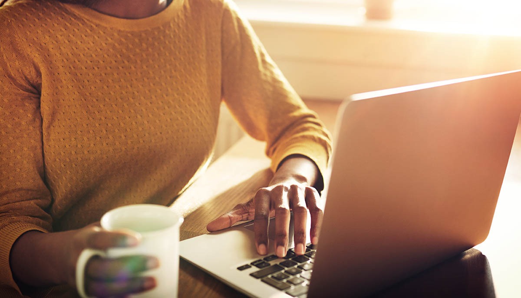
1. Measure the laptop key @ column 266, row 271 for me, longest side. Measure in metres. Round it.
0.04
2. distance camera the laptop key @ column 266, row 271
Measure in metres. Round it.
0.90
